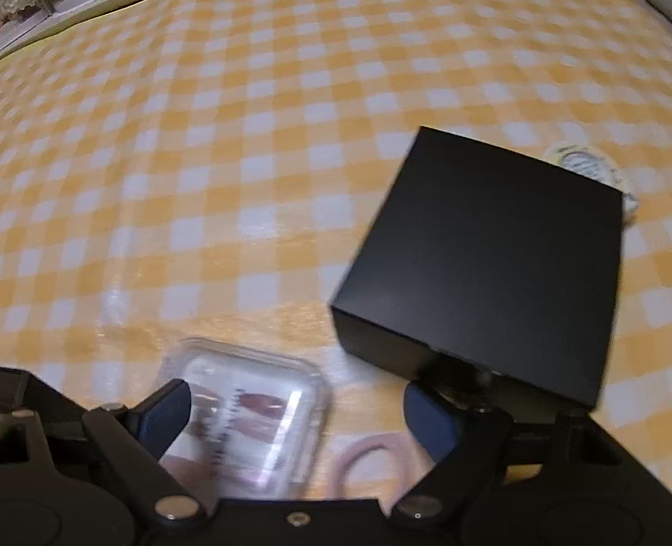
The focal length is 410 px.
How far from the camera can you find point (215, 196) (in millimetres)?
218

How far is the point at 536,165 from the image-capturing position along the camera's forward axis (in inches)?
5.39

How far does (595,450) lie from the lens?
0.235ft

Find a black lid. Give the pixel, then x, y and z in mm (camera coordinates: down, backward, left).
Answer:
[488,267], at (-2, -122, -47)

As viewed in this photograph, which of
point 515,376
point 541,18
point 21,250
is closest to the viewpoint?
point 515,376

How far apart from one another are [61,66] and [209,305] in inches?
14.43

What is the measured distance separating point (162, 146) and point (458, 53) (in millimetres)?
215

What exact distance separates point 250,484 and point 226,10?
0.389 metres

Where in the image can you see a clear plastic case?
(254, 428)

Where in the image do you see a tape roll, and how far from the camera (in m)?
(589, 166), 0.183 m

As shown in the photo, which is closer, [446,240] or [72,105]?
[446,240]

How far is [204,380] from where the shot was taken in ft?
0.548

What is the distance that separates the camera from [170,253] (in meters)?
0.203

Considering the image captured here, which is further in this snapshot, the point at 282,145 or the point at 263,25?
the point at 263,25

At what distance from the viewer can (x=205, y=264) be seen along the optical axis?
197mm

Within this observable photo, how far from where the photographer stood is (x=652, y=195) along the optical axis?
18.7cm

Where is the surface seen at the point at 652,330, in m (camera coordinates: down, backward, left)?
(0.025, -0.151, -0.149)

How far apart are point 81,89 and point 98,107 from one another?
5.5 centimetres

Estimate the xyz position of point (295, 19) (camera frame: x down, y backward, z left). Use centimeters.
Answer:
(-21.8, -30.8, 3.1)

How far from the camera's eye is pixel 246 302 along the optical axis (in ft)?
0.606
